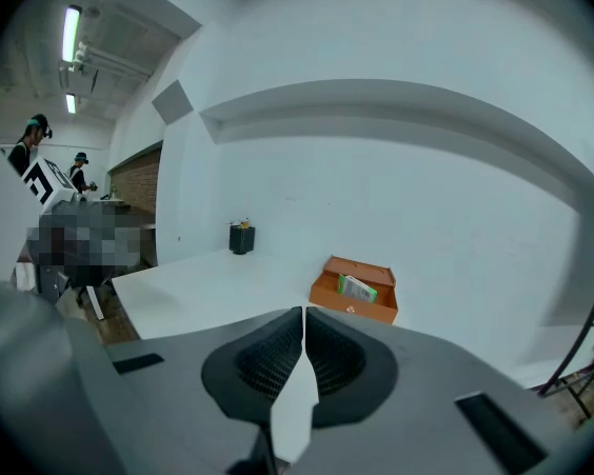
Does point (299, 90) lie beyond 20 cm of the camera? yes
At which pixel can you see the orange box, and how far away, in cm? (359, 297), 44.1 cm
